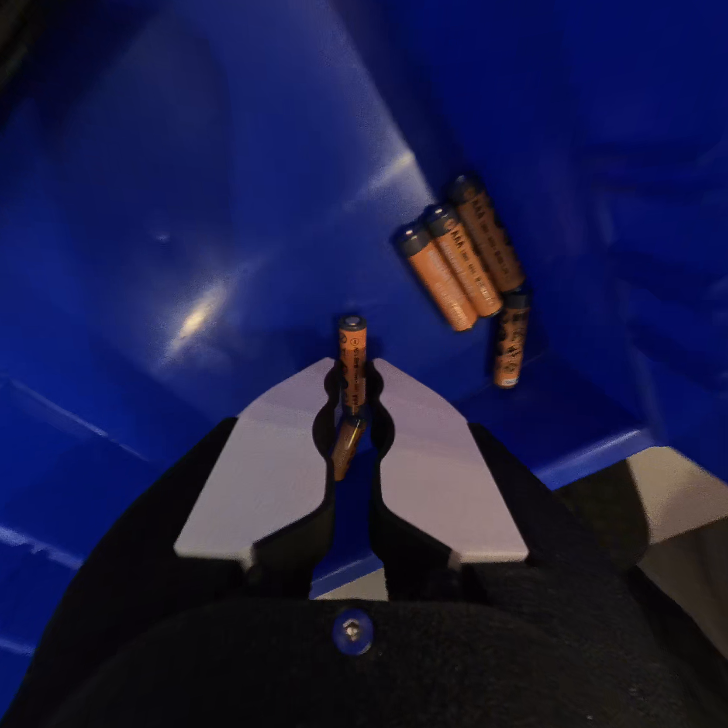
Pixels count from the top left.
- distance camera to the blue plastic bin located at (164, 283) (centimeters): 12.3
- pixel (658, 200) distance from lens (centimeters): 6.4
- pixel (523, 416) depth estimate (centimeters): 14.3
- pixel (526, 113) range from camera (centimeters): 7.9
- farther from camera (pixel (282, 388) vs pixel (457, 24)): pixel (282, 388)
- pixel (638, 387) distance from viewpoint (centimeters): 10.7
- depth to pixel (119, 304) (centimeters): 12.4
